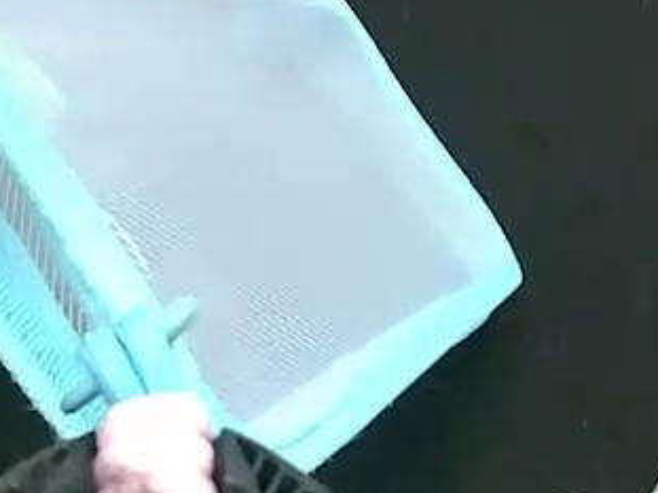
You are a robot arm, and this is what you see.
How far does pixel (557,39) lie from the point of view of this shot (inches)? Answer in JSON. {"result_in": 15.6}
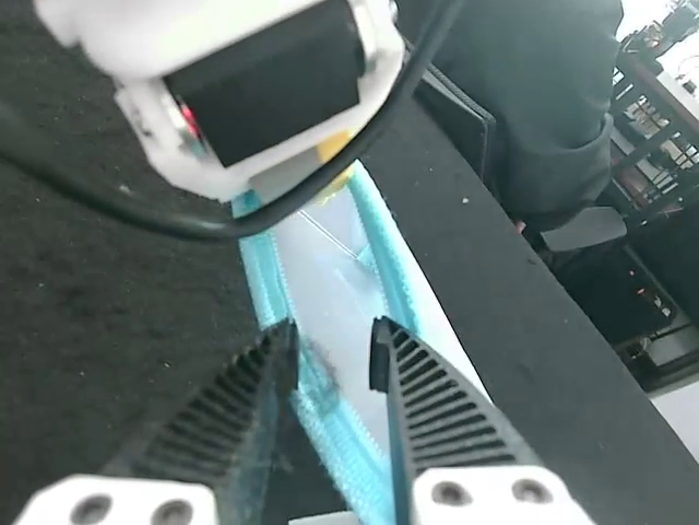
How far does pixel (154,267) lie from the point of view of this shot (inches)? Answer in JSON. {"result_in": 9.3}
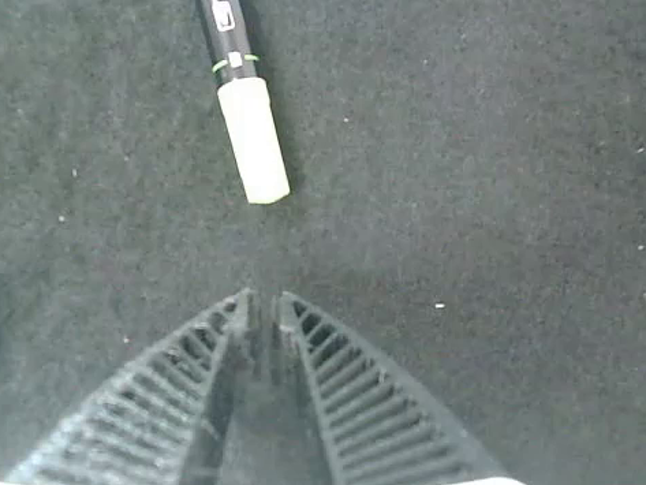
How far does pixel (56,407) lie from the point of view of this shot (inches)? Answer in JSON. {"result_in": 5.4}
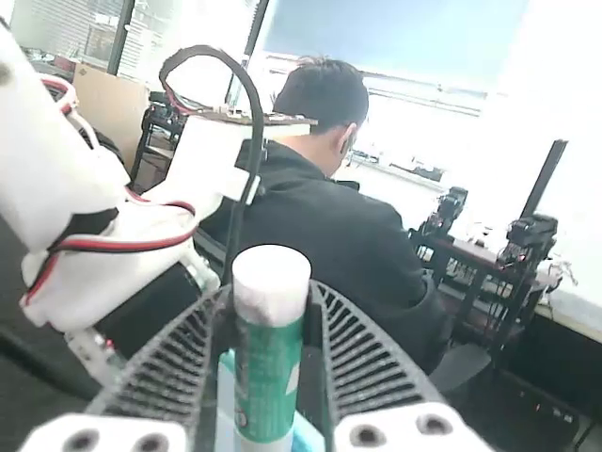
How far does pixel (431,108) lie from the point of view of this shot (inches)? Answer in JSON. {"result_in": 80.6}
